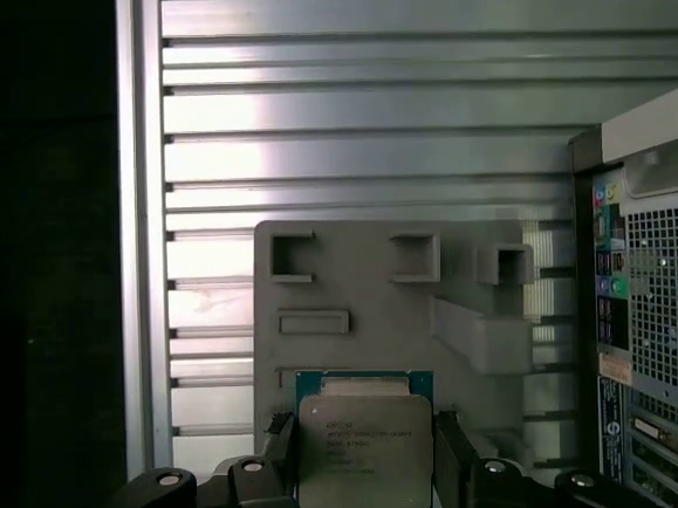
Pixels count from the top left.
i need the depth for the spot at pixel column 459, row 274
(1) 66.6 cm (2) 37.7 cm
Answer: (2)
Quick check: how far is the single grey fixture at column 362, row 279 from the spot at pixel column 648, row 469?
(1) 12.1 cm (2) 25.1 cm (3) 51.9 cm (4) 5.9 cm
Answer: (2)
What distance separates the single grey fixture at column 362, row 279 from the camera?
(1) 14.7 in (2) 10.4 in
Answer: (1)
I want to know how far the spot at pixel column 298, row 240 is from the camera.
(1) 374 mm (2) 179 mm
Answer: (1)
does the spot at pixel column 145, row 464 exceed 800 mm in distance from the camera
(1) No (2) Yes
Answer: (1)
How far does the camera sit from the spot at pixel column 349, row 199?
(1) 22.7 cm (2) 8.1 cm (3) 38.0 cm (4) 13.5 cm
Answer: (3)
